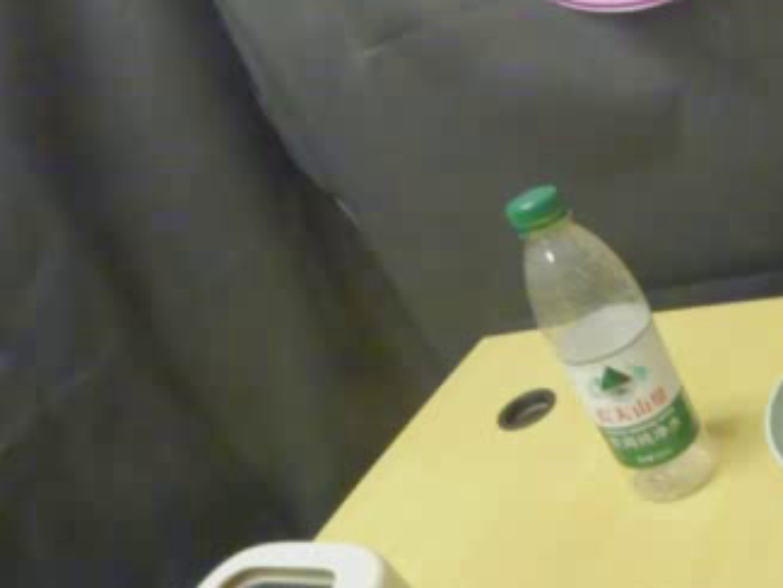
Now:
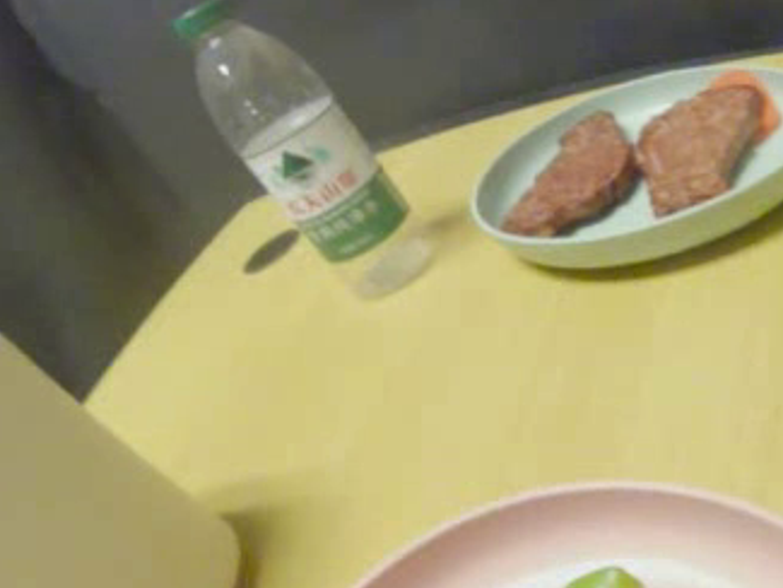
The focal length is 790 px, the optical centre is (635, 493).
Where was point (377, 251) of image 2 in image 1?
[670, 464]
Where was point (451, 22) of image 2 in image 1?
[718, 200]
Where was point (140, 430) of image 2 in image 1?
[401, 580]
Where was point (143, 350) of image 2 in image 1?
[384, 485]
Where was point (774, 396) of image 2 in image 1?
out of view
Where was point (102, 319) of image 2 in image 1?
[337, 441]
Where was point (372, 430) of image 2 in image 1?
out of view
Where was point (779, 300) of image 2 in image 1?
out of view
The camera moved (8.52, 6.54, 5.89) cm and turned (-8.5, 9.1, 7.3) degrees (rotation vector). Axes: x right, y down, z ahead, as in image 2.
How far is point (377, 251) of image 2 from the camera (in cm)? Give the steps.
In image 1: (670, 464)
Lens distortion: too large to triangulate
Depth ≈ 41.6 cm
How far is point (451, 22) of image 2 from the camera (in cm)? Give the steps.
In image 1: (718, 200)
Lens distortion: too large to triangulate
Depth ≈ 54.6 cm
